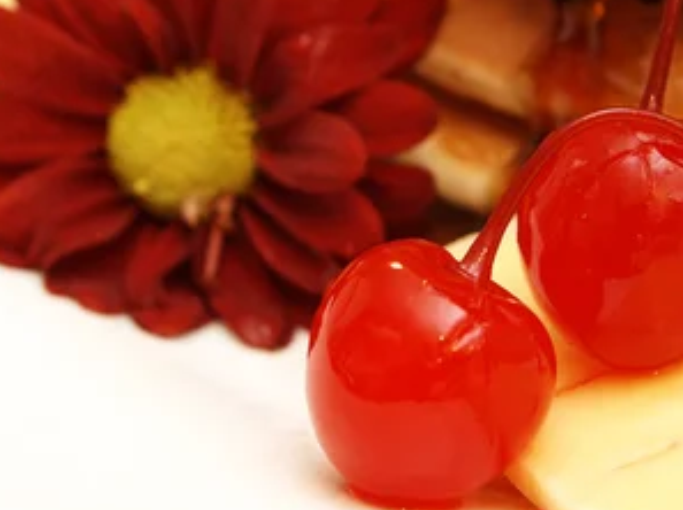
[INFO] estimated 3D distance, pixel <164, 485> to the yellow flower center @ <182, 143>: 47 millimetres
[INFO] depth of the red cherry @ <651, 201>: 202 millimetres
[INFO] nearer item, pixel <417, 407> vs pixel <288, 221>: pixel <417, 407>
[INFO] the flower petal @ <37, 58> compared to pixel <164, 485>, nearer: pixel <164, 485>
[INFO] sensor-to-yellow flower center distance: 238 millimetres
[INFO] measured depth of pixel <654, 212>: 202 millimetres
